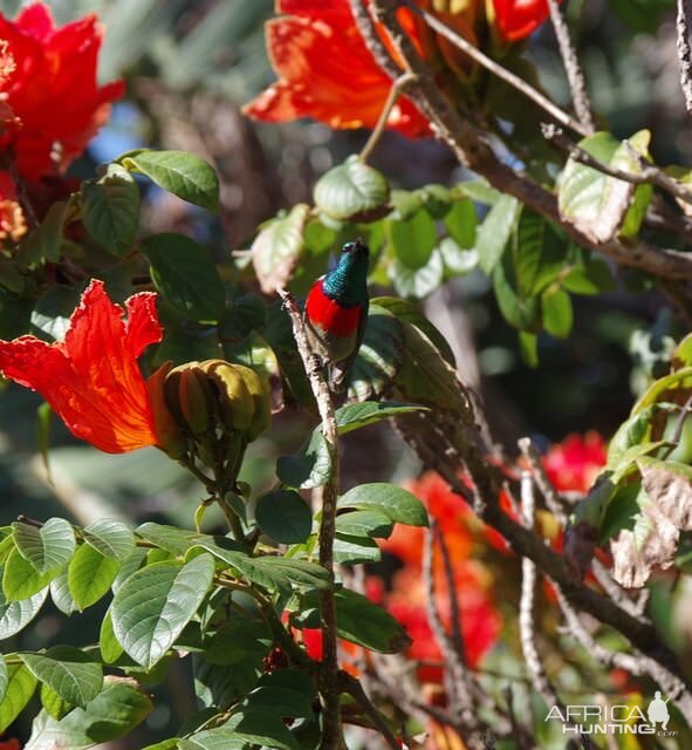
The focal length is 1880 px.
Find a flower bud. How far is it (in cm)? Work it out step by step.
Pixel: (164, 416)
Opposite edges: (156, 370), (175, 458)
Size in the image = sqrt((175 - 156)^2 + (458 - 370)^2) = 90 px
True size ≈ 5.2 cm
Depth = focal length * true size / size in the image = 1880 * 5.2 / 90 = 108.6 cm
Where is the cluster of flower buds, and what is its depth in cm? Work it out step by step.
Pixel: (210, 410)
Opposite edges: (152, 402), (271, 418)
Size in the image = sqrt((271 - 152)^2 + (418 - 402)^2) = 120 px
True size ≈ 6.9 cm
Depth = focal length * true size / size in the image = 1880 * 6.9 / 120 = 108.1 cm
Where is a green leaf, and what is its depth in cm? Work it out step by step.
Pixel: (94, 718)
Opposite edges: (25, 747), (148, 696)
Size in the image = sqrt((148 - 25)^2 + (747 - 696)^2) = 133 px
True size ≈ 7.8 cm
Depth = focal length * true size / size in the image = 1880 * 7.8 / 133 = 110.3 cm
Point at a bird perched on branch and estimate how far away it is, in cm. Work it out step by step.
Pixel: (340, 312)
Opposite edges: (329, 387), (350, 243)
Size in the image = sqrt((350 - 329)^2 + (387 - 243)^2) = 146 px
True size ≈ 8.8 cm
Depth = focal length * true size / size in the image = 1880 * 8.8 / 146 = 113.3 cm
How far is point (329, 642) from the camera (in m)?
1.07
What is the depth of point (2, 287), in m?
1.25
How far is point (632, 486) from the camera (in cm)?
118.7
